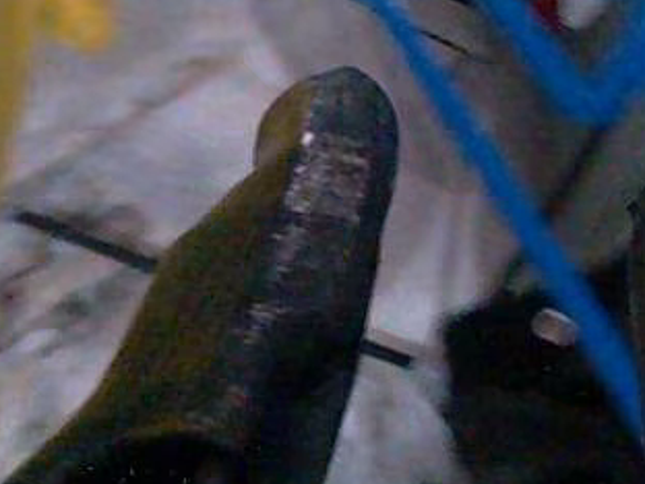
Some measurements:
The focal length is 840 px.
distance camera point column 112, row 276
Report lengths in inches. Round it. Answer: 37 inches
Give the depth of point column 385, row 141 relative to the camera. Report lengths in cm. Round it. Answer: 8 centimeters
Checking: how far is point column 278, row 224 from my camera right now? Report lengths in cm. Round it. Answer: 7 centimeters
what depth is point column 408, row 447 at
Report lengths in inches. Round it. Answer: 38 inches
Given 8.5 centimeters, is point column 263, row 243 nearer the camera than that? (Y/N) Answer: Y
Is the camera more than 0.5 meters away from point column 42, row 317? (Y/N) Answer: Y
